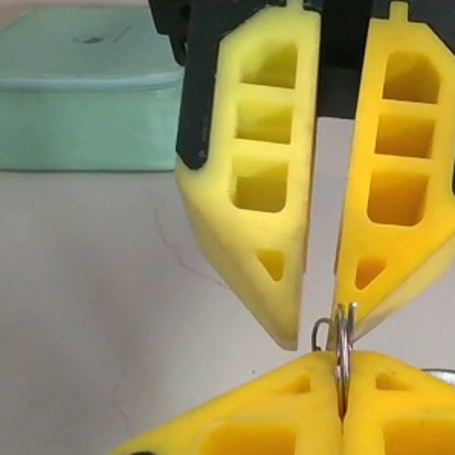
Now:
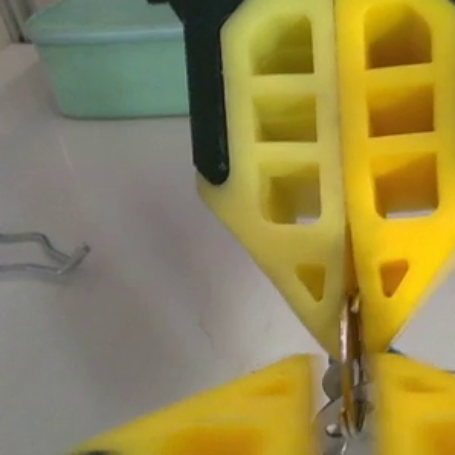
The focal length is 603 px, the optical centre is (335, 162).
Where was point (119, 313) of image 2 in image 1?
[18, 390]
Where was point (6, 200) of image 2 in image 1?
out of view
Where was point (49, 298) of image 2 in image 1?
out of view
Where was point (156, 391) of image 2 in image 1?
out of view
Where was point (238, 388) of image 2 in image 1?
on the gripper
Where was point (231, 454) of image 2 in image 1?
on the gripper
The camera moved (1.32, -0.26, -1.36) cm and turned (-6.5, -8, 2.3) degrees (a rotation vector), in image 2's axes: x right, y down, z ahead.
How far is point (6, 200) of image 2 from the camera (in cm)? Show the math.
Match in image 1: out of view, so can't triangulate
Estimated depth ~ 47.7 cm
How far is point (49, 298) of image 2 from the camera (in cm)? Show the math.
Match in image 1: out of view, so can't triangulate
Estimated depth ~ 38.0 cm
